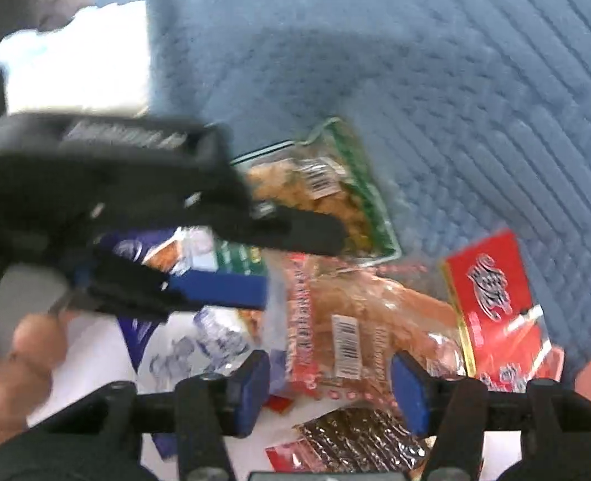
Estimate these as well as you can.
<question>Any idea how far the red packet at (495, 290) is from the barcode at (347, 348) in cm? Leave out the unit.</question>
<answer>10</answer>
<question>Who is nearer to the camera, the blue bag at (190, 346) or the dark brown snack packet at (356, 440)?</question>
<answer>dark brown snack packet</answer>
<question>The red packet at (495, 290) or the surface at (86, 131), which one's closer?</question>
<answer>surface at (86, 131)</answer>
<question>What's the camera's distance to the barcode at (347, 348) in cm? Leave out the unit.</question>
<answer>23</answer>
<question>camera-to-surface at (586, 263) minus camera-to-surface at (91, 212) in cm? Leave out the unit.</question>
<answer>7</answer>
